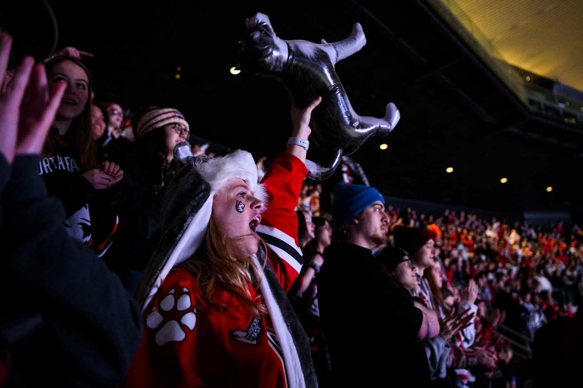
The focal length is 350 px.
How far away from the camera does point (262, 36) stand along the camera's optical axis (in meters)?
1.14

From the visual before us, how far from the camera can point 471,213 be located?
54.3 feet

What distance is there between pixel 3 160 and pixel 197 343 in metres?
0.63

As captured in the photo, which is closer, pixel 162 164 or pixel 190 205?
pixel 190 205

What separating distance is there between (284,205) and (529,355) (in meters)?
6.82

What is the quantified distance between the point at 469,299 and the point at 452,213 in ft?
46.6

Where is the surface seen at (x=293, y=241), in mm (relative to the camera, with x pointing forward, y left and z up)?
(1312, -7, -178)

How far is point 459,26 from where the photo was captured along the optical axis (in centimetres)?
560

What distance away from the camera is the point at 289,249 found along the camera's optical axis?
4.20ft

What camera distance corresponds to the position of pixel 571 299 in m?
11.7

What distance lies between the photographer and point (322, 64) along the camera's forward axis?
1.28 meters

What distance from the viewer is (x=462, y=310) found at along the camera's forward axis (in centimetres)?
268

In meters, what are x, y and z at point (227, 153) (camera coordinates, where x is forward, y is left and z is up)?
(1.33, 0.24, 0.15)

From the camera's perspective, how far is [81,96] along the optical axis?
166cm

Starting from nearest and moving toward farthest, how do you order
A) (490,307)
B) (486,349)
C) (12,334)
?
(12,334) < (486,349) < (490,307)

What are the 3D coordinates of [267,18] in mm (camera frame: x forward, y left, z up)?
(1189, 81, 593)

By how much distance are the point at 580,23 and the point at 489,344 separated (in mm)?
10773

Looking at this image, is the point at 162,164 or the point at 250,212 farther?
the point at 162,164

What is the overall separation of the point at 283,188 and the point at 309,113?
0.29 metres

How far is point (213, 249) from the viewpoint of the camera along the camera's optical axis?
1.11 metres

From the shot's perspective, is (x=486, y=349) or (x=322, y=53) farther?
(x=486, y=349)

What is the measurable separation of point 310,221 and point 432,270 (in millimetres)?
1197

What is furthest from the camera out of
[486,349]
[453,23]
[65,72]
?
[453,23]
